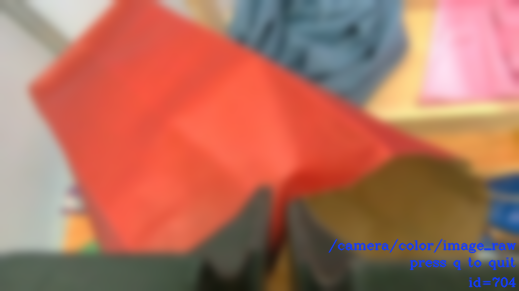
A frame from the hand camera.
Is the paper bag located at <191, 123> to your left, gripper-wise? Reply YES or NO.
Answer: YES.
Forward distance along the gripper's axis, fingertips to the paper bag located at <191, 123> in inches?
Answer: 2.3 inches.
